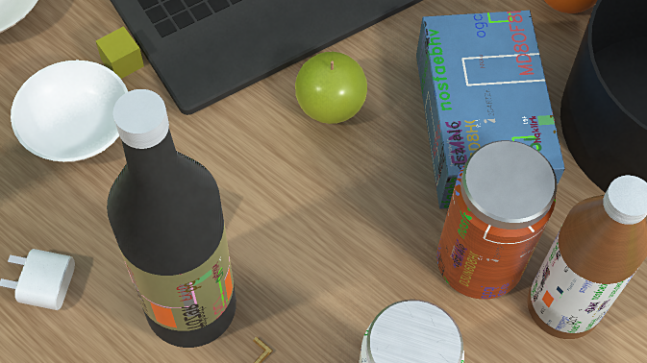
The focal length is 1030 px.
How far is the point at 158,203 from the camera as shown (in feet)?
2.103

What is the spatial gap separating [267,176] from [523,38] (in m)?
0.255

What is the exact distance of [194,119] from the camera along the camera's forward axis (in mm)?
934

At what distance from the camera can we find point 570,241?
2.390 ft

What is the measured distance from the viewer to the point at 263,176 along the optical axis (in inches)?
35.74

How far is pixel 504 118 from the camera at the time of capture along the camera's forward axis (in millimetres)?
869

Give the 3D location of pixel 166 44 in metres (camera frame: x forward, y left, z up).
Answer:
(0.959, 0.147, 0.128)

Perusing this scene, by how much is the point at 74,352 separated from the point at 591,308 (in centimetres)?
40.9

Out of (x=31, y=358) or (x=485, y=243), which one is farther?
(x=31, y=358)

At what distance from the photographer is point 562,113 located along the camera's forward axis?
93.1 centimetres

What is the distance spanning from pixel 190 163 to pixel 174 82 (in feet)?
0.958

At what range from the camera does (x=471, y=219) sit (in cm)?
74.9

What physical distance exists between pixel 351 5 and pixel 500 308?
1.068ft

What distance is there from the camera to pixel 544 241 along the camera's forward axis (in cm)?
88.3

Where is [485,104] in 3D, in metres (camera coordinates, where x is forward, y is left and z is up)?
(0.875, -0.137, 0.065)
